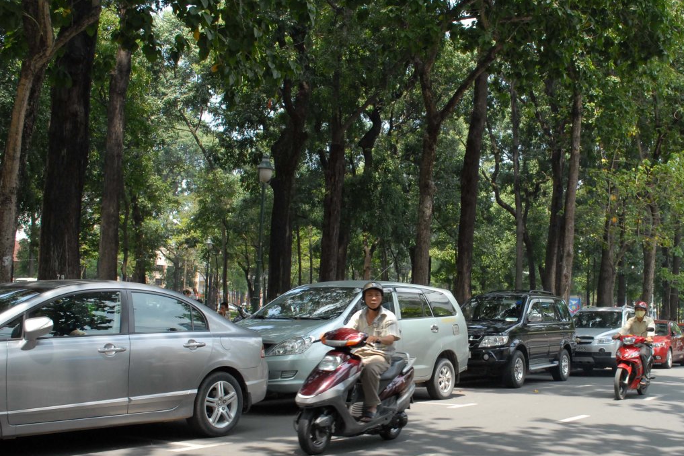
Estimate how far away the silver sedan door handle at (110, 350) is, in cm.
755.1
